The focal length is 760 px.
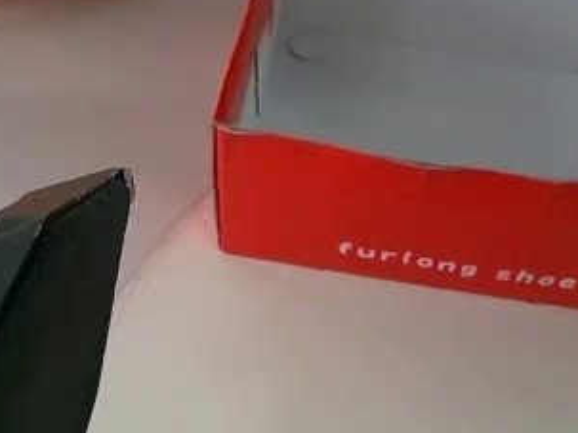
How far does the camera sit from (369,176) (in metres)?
0.248

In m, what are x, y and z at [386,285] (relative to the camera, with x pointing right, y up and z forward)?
(0.037, -0.026, 0.290)

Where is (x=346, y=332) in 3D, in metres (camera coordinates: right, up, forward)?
(0.021, -0.042, 0.278)

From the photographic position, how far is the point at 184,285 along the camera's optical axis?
0.287 m

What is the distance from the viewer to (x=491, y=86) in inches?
13.72

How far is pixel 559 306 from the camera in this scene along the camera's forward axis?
28.5cm

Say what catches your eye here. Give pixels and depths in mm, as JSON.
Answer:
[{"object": "shoebox", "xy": [439, 237], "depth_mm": 266}]

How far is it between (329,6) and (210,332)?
16.8 cm

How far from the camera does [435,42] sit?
357 mm

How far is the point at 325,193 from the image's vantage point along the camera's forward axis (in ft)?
0.849

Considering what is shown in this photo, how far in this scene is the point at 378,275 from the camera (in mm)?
289

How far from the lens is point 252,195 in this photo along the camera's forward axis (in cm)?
26.8

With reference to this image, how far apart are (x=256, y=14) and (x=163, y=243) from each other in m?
0.099

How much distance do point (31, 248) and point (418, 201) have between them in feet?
0.629
